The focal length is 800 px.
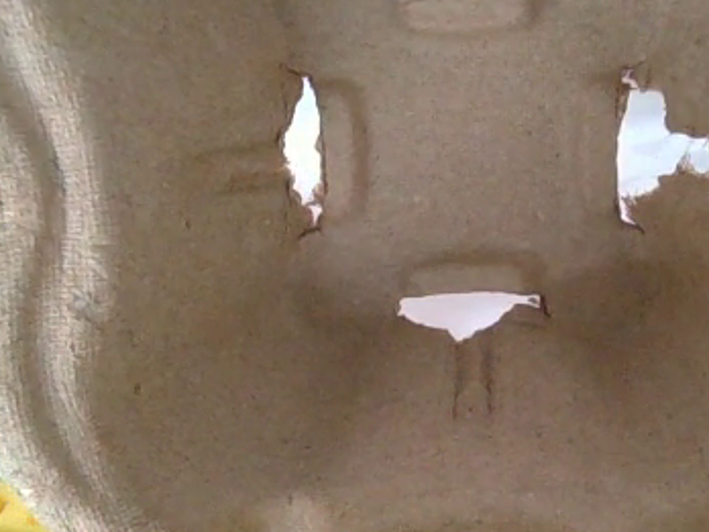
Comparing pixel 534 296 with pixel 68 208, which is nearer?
pixel 68 208

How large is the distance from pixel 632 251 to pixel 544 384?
0.02m

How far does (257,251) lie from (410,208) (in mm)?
22

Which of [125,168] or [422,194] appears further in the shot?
[422,194]

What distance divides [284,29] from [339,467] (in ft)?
0.18

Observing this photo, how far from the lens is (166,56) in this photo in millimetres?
93

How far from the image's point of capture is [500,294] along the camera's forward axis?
113 millimetres

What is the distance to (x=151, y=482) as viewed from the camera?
0.09 meters

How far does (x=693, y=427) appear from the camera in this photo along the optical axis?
91 mm

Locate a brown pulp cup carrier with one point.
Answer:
[467, 123]

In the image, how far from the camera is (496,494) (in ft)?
0.29

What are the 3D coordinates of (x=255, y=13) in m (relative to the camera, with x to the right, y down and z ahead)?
(-0.012, -0.031, 0.103)

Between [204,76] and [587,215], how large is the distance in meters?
0.05

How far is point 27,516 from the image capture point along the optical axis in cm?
21.7

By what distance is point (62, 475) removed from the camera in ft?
0.28

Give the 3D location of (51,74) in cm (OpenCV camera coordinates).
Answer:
(-2.8, -1.8, 8.1)

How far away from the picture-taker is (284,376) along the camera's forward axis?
4.14 inches
